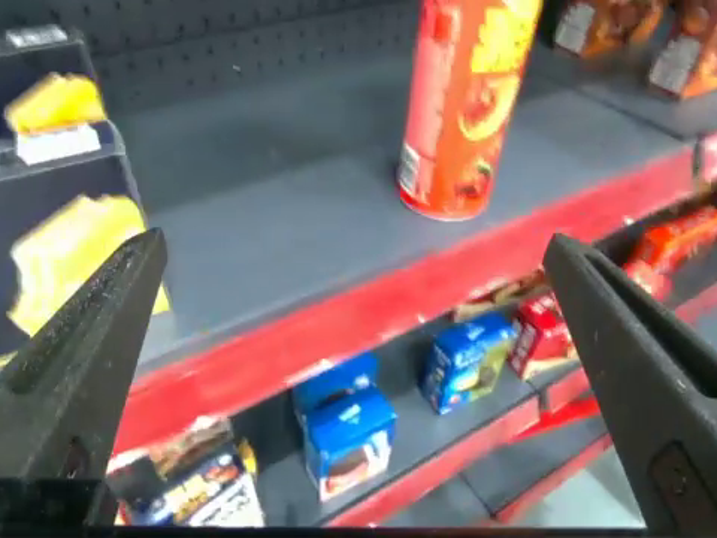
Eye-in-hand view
whats closer to the camera the spot at pixel (66, 283) or the spot at pixel (420, 389)
Use a full sentence.
Answer:
In the comparison between the spot at pixel (66, 283) and the spot at pixel (420, 389), the closer to the camera is the spot at pixel (66, 283).
Out of the spot at pixel (175, 127) and the spot at pixel (260, 362), which one is the farther away? Use a full sentence.
Answer:
Comparing the spot at pixel (260, 362) and the spot at pixel (175, 127), the more distant object is the spot at pixel (175, 127).
How much distance separates the camera from the spot at pixel (513, 206), in cm? Use a full sentence.
Answer:
The spot at pixel (513, 206) sits 36.4cm from the camera.
Please compute the straight-line distance between the spot at pixel (513, 206) and the spot at pixel (66, 283). Report lengths in cm. Use a full sentence.
Answer:
The distance from the spot at pixel (513, 206) to the spot at pixel (66, 283) is 29.4cm.
